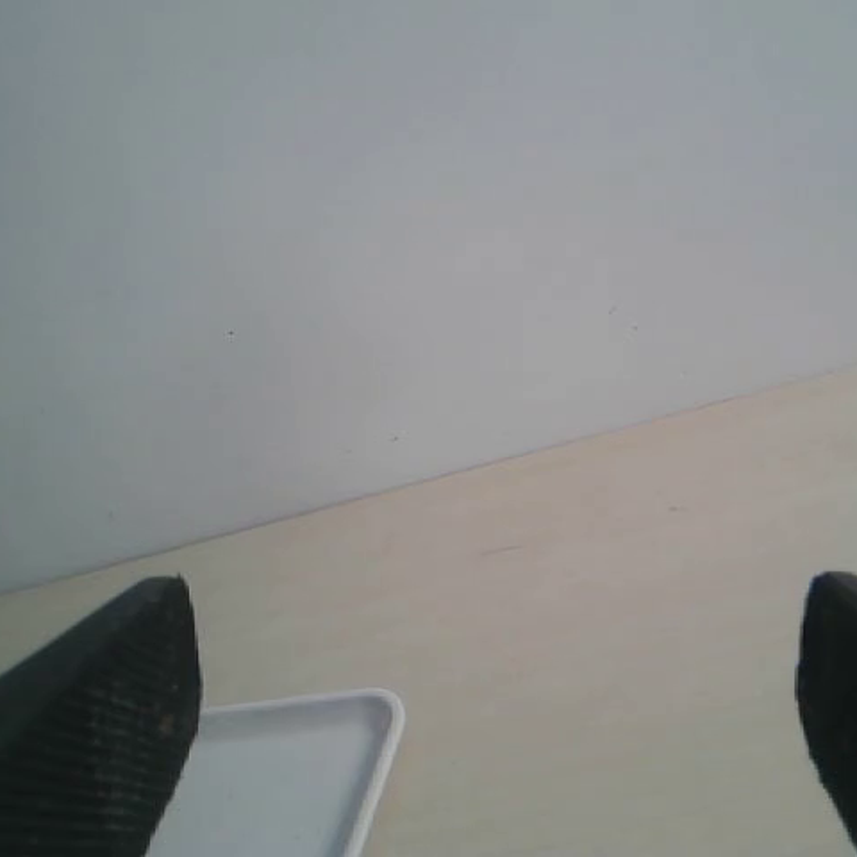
1. how far ahead along the gripper direction is the white tray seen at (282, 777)
The white tray: 254 millimetres.
2. Which direction, left or right, aligns the end effector with the white tray?
Left, no doubt.
3. Say whether I should move up or down, in my camera's view, to point at the white tray.
Head down to aim at the white tray.
